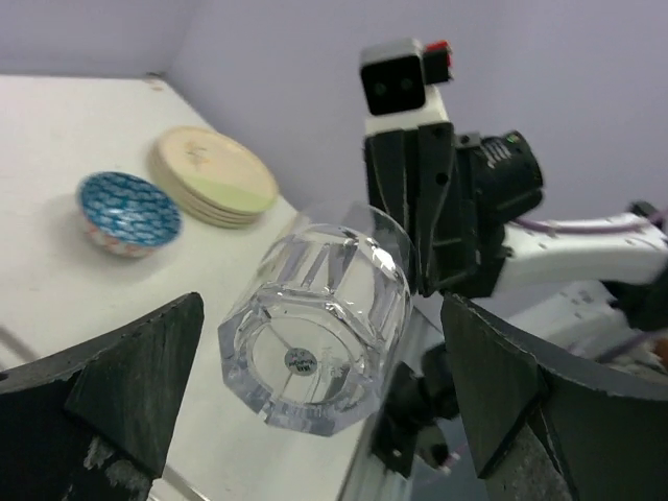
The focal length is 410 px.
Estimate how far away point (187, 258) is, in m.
0.558
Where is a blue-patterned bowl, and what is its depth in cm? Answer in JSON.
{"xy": [130, 218], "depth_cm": 51.5}
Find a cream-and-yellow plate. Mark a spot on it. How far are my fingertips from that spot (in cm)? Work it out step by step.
Where the fingertips would meet: pixel (317, 321), depth: about 14.8 cm
Cream-and-yellow plate: pixel (216, 169), depth: about 66.9 cm
Ahead = object depth - fingertip depth = 66.9 - 14.8 = 52.1 cm
Right of the fingertips: about -19.6 cm
Down from the fingertips: about -16.3 cm
Distance = sqrt(ahead^2 + right^2 + down^2) = sqrt(52.1^2 + (-19.6)^2 + (-16.3)^2) = 58.0 cm
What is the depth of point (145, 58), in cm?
79.6
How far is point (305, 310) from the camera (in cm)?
15.4
